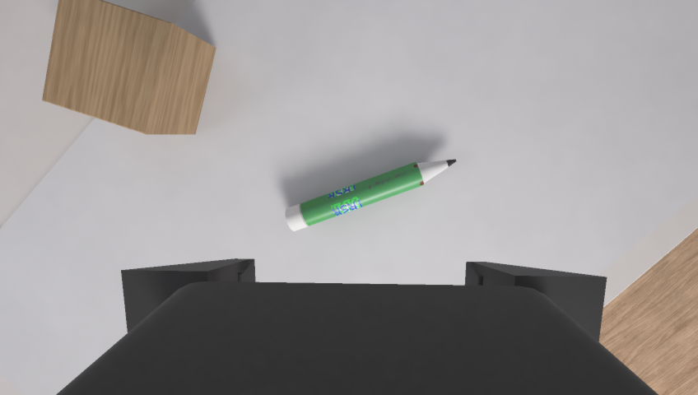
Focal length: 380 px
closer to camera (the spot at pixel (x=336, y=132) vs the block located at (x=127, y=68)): block located at (x=127, y=68)
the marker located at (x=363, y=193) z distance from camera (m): 0.24
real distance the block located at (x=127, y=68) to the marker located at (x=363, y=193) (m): 0.14
